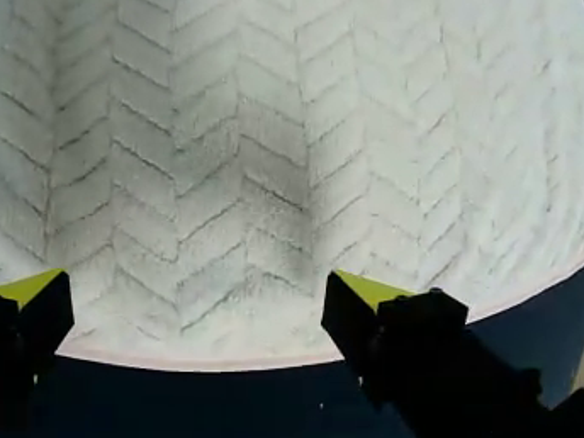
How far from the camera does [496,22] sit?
16.3cm

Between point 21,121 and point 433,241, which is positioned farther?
point 433,241

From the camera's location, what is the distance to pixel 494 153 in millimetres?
161

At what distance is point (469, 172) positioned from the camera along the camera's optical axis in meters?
0.158

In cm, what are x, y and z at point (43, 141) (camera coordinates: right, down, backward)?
(-10.0, -2.9, -11.8)

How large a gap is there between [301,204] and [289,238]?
14 mm

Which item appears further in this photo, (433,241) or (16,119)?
(433,241)

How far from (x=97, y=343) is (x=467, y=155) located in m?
0.184

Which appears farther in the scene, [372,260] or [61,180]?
[372,260]

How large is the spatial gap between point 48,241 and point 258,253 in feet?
0.280

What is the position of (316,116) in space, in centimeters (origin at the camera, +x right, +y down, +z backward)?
(1.1, -4.1, -14.1)

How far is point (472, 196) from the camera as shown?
159mm

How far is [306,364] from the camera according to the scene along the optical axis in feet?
0.480

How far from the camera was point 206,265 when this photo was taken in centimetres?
13.4

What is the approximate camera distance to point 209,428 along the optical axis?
14.2 cm

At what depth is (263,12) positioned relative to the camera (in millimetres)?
135

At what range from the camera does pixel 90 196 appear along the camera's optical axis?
0.123 metres

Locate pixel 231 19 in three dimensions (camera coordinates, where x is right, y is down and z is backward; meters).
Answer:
(-0.022, -0.084, -0.132)

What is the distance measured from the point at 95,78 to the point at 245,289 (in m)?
0.105

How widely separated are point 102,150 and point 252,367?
0.108 m

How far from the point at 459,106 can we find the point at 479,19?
60mm
